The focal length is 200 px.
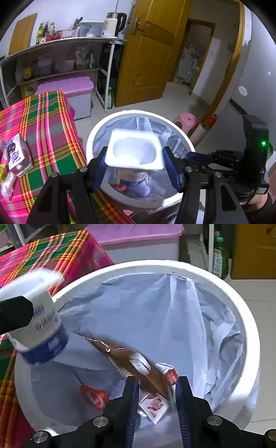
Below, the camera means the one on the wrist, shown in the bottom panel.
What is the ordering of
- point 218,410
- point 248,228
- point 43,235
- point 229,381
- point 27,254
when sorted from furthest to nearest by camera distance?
point 43,235 > point 248,228 > point 27,254 > point 229,381 > point 218,410

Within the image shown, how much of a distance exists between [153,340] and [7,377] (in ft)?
0.68

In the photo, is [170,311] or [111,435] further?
[170,311]

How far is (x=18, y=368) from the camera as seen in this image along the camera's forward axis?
17.6 centimetres

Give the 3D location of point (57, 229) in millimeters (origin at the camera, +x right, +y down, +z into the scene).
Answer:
(-600, -758, 1229)

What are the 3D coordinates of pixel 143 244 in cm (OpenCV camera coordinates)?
(1.7, -39.9, 81.5)

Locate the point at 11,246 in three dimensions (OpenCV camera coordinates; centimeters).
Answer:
(-74.0, -50.8, 90.8)

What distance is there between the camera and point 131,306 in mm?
284

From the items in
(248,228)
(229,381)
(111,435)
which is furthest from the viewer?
(248,228)

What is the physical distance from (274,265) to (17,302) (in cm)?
118.0

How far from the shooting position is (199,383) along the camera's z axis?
26.9cm

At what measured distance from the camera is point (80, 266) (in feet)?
1.20

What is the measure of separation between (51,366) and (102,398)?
0.279 feet

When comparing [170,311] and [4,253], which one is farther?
[4,253]

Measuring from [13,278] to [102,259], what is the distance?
0.22 meters

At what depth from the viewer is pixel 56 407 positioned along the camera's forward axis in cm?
19.4

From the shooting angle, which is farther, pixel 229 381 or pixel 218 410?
pixel 229 381

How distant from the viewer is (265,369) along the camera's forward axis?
642mm

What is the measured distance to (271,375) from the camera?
0.62 metres

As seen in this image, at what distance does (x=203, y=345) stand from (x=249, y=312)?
94mm

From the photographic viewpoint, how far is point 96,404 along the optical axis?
0.26 meters

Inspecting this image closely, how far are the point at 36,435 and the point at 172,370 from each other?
22.2cm

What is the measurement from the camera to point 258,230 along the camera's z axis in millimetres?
742
